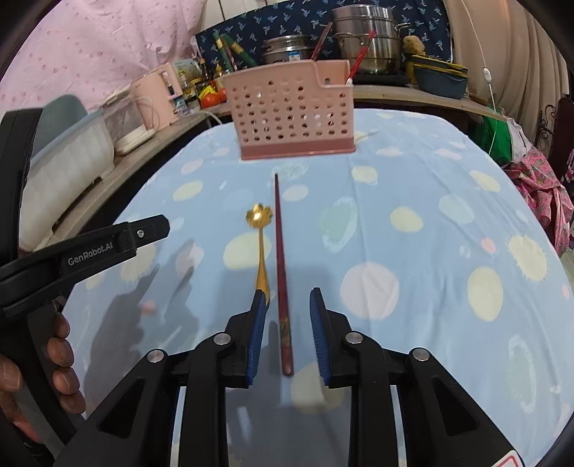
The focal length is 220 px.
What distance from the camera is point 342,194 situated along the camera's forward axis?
23.7cm

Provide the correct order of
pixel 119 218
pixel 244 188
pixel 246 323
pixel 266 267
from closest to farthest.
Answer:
1. pixel 246 323
2. pixel 266 267
3. pixel 244 188
4. pixel 119 218

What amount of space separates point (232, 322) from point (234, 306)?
8.1 centimetres

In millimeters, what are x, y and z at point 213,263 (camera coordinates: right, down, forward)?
(-71, 21, 201)

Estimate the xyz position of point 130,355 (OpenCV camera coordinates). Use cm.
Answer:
(-14.3, 10.3, 14.3)

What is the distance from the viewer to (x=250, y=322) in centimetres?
8.8

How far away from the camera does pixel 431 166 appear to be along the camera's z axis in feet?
0.825

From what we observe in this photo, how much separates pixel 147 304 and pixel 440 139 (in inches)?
20.11

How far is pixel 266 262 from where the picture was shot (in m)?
0.192

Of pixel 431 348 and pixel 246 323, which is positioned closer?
pixel 246 323

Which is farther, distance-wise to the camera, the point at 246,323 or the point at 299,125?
the point at 299,125

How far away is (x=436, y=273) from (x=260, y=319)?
0.471 ft

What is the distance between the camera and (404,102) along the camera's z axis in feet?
1.752

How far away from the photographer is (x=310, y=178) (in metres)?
0.268

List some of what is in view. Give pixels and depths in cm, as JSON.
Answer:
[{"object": "gold spoon", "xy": [259, 225], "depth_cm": 22.2}, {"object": "pink perforated utensil holder", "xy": [290, 115], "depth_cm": 27.8}, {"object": "dark red chopstick", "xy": [279, 259], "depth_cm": 19.1}, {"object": "spotted blue tablecloth", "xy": [430, 187], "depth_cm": 22.1}]

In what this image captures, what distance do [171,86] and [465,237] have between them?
37.25 inches

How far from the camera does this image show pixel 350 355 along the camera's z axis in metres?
0.071

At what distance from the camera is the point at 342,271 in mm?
171
